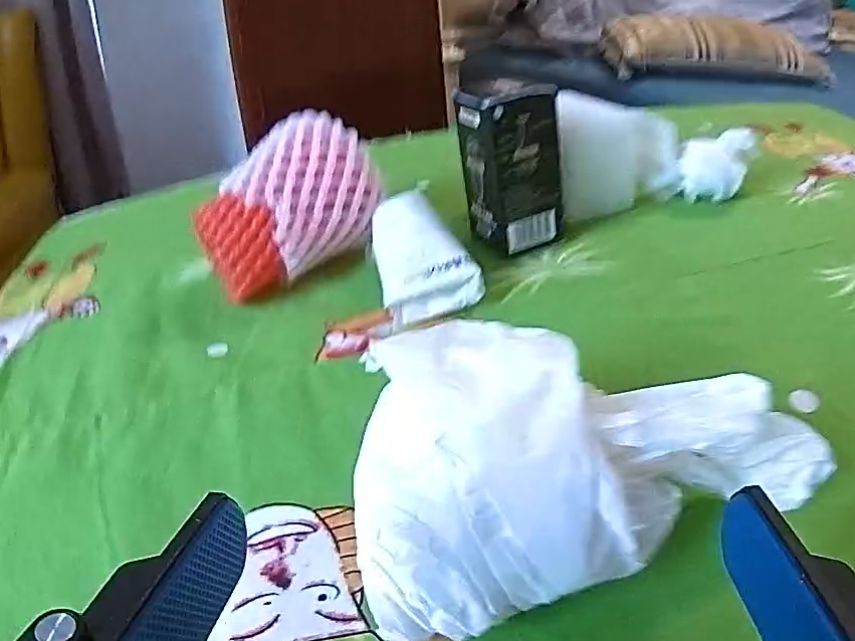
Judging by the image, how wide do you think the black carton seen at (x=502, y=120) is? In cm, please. Probably around 4.9 centimetres.
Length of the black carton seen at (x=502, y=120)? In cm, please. Maybe 8.9 centimetres.
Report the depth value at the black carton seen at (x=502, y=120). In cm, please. Roughly 28.1 centimetres.
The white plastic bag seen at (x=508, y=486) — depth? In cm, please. Roughly 13.3 centimetres from the viewpoint.
